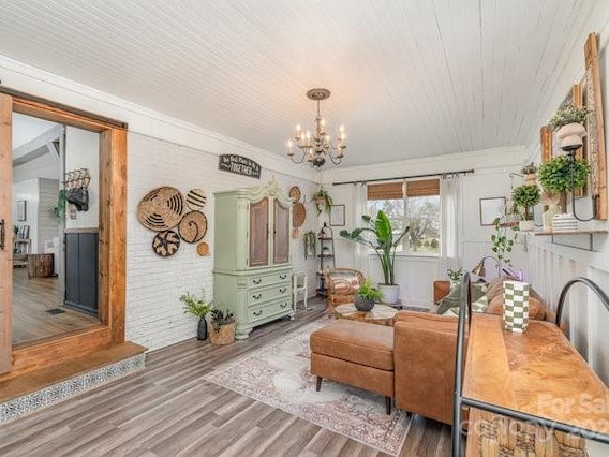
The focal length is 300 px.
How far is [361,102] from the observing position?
3.31 metres

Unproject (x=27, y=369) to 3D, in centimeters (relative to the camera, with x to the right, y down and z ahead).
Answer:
(-241, 123, 263)

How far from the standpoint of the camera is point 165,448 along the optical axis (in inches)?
77.2

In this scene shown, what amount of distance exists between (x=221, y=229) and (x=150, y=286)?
118 cm

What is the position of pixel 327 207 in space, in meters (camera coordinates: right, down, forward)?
(0.50, -0.46, 6.56)

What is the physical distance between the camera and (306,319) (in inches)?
191

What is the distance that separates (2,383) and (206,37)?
3173 mm

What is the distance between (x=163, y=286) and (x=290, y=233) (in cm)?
207

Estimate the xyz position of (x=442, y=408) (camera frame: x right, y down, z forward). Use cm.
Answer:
(92, 120, 200)

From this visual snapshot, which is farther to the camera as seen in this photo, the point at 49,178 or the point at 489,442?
the point at 49,178

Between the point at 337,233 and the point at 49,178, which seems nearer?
the point at 337,233

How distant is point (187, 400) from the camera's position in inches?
99.5

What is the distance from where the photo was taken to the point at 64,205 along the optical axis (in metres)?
4.34

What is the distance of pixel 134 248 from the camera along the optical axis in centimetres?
343

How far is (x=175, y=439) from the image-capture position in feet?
6.75

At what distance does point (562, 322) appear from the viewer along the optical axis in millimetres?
2148

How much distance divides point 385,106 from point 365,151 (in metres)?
1.82

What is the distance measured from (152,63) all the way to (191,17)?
78cm

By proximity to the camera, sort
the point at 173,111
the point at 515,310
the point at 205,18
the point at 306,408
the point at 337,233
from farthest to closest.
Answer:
the point at 337,233
the point at 173,111
the point at 306,408
the point at 205,18
the point at 515,310

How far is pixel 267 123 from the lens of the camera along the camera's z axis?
4.00 m

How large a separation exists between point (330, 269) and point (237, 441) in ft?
12.8

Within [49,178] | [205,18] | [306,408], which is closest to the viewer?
[205,18]
